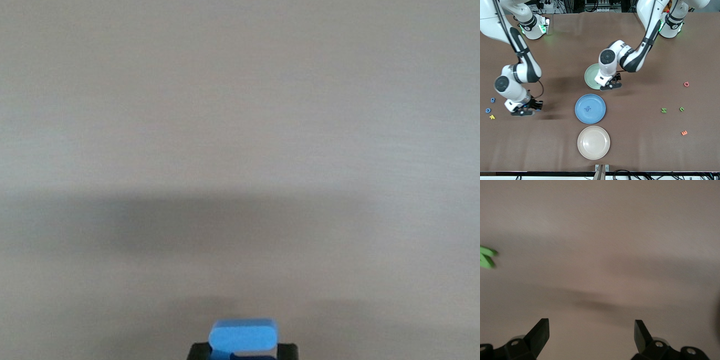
sensor-to-point at 387,350 distance:
193 millimetres
the point at 407,52 depth value:
195 millimetres
the point at 407,52 / the point at 253,102 distance:
74 millimetres
the point at 406,320 depth value:
193 millimetres
the point at 53,334 range from camera:
215 millimetres
direct distance the point at 4,145–the point at 406,320:
213 millimetres
the point at 4,145 distance from viewpoint:
220 millimetres
